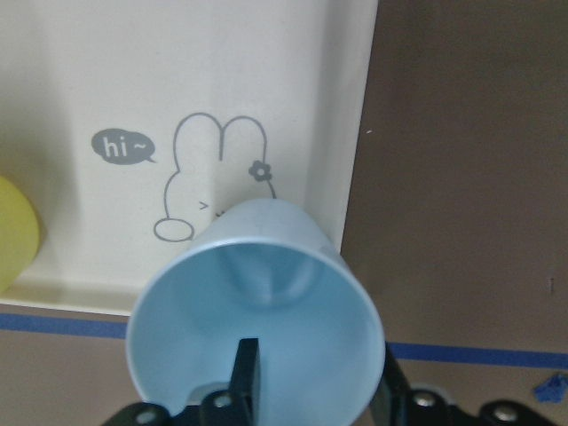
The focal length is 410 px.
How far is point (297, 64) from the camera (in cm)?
17.6
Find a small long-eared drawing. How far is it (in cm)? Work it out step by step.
Location: (224, 170)
Endpoints: (170, 175), (272, 184)
Span in pixels = √((272 - 170)² + (184 - 175)²) = 102 px
Physical span ≈ 4.7 cm
Depth = focal length × physical span / span in pixels = 410 × 4.7 / 102 = 18.9 cm
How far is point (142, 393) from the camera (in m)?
0.121
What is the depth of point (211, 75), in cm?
17.7
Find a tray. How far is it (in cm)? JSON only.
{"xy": [153, 114], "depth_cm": 18.2}
